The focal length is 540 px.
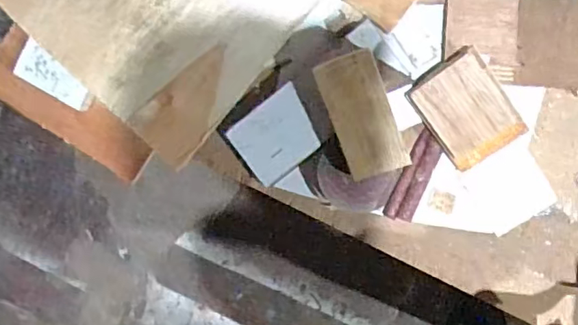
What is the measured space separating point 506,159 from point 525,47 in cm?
10.9

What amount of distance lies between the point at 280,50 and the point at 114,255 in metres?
1.075

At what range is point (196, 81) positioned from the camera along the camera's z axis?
0.561m

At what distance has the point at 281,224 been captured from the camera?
1380mm

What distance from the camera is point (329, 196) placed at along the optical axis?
21.72 inches

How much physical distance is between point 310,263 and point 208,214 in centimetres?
28.8

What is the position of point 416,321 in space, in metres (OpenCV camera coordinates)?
(0.316, 0.397, 1.289)

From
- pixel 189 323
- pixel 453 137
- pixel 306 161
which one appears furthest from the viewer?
pixel 189 323

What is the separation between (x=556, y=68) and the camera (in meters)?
0.495

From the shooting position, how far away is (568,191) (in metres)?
0.500

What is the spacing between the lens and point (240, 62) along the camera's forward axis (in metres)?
0.560

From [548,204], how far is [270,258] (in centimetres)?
95.8

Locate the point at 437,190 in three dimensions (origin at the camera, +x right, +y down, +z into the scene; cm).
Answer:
(15.1, 2.8, 53.1)

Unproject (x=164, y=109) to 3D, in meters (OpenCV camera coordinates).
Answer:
(-0.114, -0.049, 0.568)

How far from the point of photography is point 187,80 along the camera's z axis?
562 mm

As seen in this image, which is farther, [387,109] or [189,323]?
[189,323]

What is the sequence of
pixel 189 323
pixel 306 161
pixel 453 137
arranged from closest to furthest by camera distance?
pixel 453 137 < pixel 306 161 < pixel 189 323

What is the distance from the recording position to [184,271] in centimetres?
145.2

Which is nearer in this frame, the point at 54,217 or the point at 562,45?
the point at 562,45

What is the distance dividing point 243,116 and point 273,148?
0.043 m

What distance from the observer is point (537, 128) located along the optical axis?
50.9cm

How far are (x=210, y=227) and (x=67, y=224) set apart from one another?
1.195ft

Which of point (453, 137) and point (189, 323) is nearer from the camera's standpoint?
point (453, 137)
